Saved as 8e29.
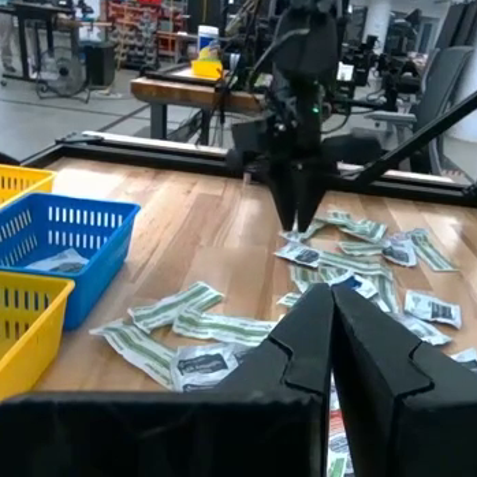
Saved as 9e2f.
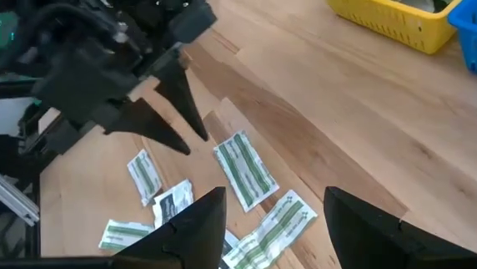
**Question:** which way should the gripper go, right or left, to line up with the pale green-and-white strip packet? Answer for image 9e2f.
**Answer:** left

